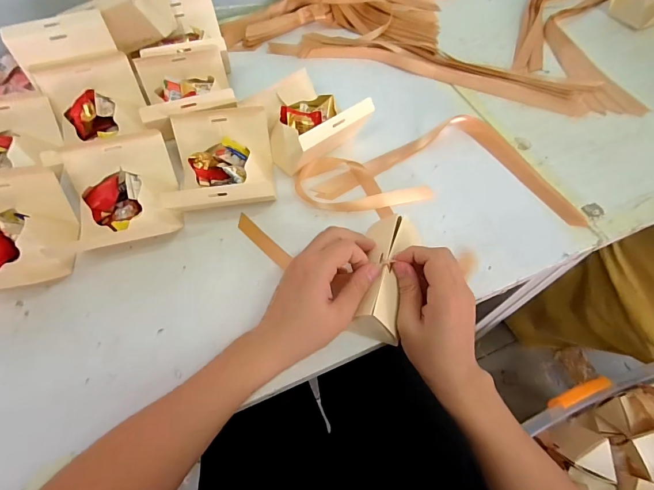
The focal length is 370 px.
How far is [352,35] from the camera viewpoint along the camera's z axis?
0.691 metres

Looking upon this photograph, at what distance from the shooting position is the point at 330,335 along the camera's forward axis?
339 mm

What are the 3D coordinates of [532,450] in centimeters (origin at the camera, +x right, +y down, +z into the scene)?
(19.8, 19.9, 35.3)

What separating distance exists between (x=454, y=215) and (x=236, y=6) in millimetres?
582

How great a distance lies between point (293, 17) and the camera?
2.302 feet

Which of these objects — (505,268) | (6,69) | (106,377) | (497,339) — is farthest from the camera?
(497,339)

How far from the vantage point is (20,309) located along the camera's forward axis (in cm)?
42.2

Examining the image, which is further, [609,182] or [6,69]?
[6,69]

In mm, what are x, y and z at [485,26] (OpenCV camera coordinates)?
(300, -415, 694)

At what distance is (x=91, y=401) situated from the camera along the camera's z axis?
1.220 ft

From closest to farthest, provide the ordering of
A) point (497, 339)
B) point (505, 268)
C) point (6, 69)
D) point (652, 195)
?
point (505, 268) < point (652, 195) < point (6, 69) < point (497, 339)

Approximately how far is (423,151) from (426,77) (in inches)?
6.53

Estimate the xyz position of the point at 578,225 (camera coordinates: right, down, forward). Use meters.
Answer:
(0.329, -0.026, 0.478)

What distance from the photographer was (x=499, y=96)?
606mm

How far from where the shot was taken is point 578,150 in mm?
549

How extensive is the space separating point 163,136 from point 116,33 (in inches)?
7.07

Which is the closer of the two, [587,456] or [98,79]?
[98,79]

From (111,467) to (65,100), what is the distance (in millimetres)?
506

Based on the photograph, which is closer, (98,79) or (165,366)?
(165,366)

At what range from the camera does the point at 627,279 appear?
72.1cm

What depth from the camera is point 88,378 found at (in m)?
0.383

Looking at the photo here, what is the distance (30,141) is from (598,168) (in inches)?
31.80

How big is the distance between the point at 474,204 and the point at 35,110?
2.096ft
